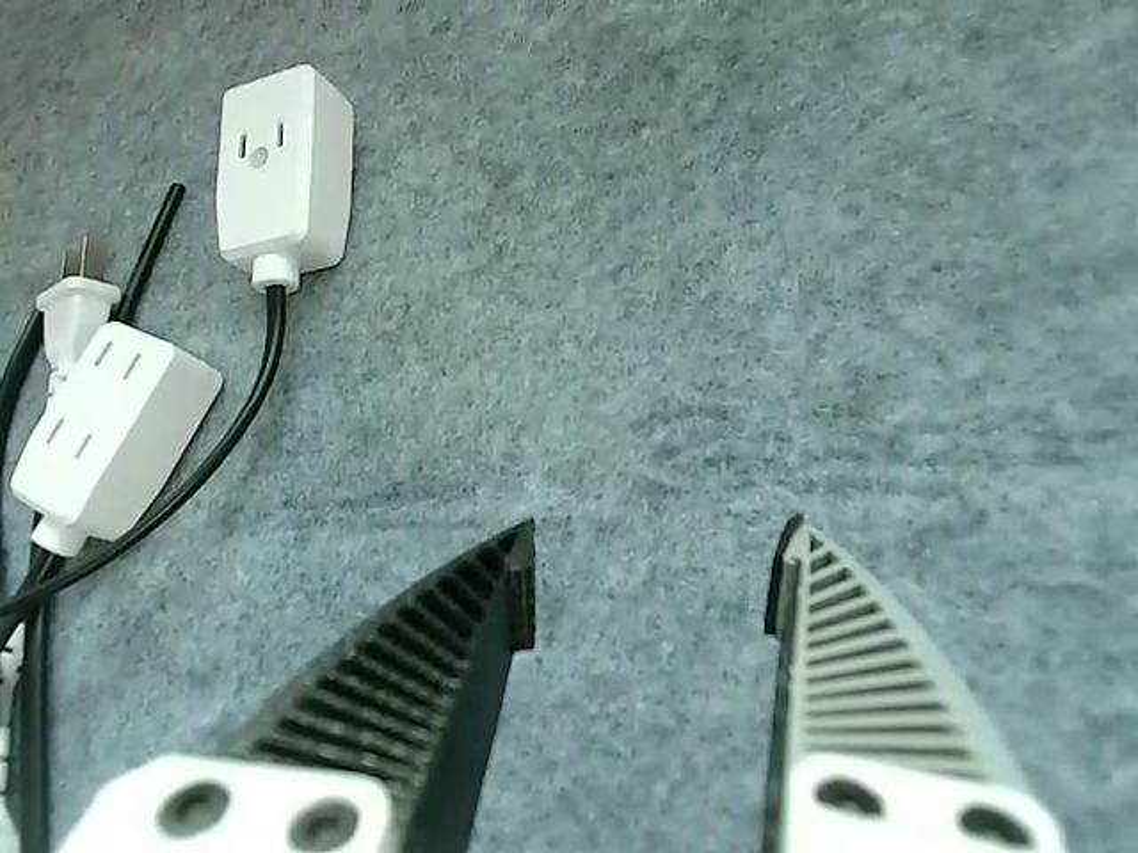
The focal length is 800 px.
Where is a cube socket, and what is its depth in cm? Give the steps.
Pixel: (281, 169)
Opposite edges: (284, 70), (284, 288)
Span in pixels = 288 - 70 = 218 px
Actual span: about 5.7 cm
Distance from the camera = focal length * actual span / span in pixels = 800 * 5.7 / 218 = 20.9 cm
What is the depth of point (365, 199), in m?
0.21
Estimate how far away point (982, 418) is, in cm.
14.4
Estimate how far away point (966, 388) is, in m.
0.15
